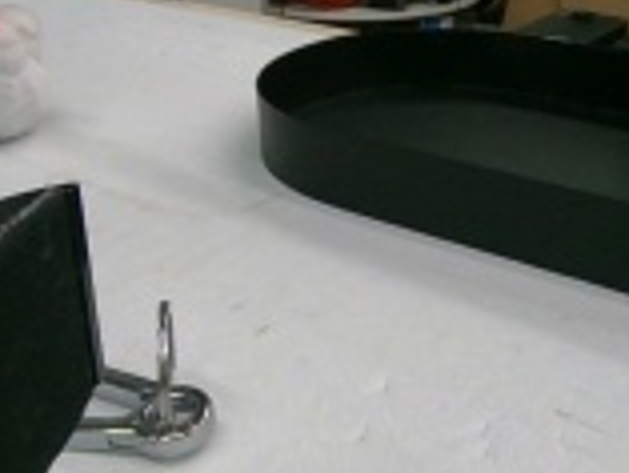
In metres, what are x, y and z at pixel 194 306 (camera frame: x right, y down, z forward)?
(-0.033, 0.020, 0.255)

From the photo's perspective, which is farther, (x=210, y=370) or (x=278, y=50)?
(x=278, y=50)

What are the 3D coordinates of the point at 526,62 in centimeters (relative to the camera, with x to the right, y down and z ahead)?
(10.2, -8.4, 40.7)

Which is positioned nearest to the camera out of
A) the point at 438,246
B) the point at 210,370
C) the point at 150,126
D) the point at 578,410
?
the point at 578,410

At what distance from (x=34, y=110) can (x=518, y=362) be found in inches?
9.71

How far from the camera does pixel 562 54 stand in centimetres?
39.7

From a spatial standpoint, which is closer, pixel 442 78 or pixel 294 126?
pixel 294 126

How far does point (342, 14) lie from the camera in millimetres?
2950

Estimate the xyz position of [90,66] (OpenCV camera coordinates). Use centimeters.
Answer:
(-12.3, -9.5, 49.2)

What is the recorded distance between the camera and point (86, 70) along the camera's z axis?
1.596ft

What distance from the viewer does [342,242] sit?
28.6 centimetres

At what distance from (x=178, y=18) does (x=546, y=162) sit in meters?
0.341

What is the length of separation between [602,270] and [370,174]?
0.283ft

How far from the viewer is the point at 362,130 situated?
0.382 metres

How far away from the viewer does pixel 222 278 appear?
0.268 meters

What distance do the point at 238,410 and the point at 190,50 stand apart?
345 millimetres

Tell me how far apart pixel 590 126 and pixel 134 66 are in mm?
253

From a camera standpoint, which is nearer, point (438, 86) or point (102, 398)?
point (102, 398)

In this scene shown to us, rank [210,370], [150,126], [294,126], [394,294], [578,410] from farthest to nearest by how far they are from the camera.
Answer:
[150,126], [294,126], [394,294], [210,370], [578,410]

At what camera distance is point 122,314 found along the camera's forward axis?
25.2 cm

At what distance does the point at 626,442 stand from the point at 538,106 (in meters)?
0.238

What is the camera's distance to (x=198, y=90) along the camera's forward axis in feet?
1.459

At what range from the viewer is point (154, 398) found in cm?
20.6
